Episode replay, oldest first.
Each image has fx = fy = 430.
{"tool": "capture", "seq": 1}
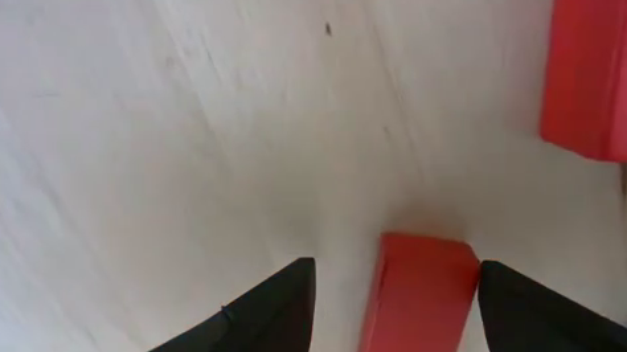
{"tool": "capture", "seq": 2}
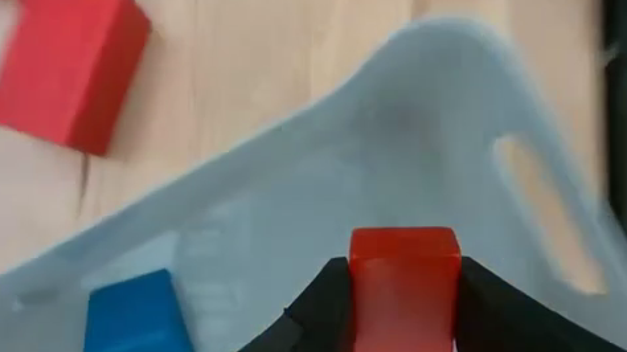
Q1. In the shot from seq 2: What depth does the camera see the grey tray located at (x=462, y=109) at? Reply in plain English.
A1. That's 21.1cm.

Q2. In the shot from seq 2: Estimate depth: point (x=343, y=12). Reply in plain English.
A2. I'd estimate 21.5cm.

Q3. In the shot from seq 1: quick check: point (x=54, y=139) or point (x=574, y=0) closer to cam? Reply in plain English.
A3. Point (x=574, y=0) is closer.

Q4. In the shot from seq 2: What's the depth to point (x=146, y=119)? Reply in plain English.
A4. Somewhere near 20.2cm.

